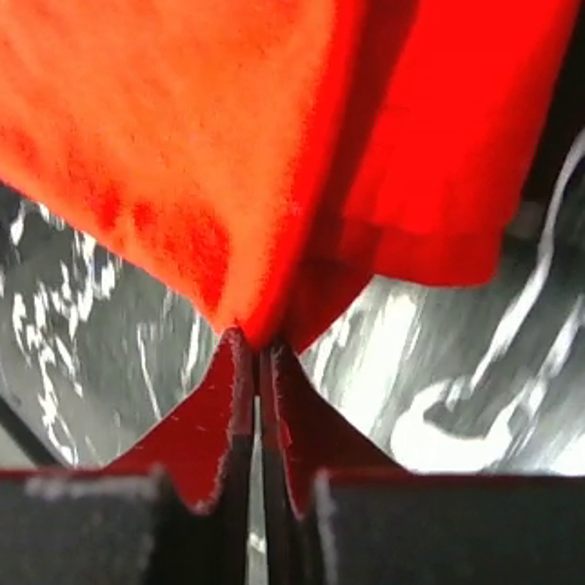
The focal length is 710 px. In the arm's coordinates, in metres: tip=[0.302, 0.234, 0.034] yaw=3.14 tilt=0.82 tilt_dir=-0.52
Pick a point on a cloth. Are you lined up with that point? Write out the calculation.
Cloth: at (149, 46)
Going straight down, the gripper lands at: (335, 295)
Offset right in the image ≈ -0.039 m
Offset up in the image ≈ 0.055 m
Image right, in the arm's axes = (cos(yaw), sin(yaw)) = (cos(3.14), sin(3.14)) = (-1.000, 0.002)
Image up, in the arm's axes = (-sin(yaw), cos(yaw)) = (-0.002, -1.000)
Move = offset right × image right + offset up × image up = -0.039 × (-1.000, 0.002) + 0.055 × (-0.002, -1.000) = (0.039, -0.055) m
New position = tip + move = (0.302, 0.234) + (0.039, -0.055) = (0.341, 0.179) m
Length of the move = √(0.039² + (-0.055)²) = 0.067 m
Lined up (within 0.02 m)? 0.067 ≥ 0.02, so no
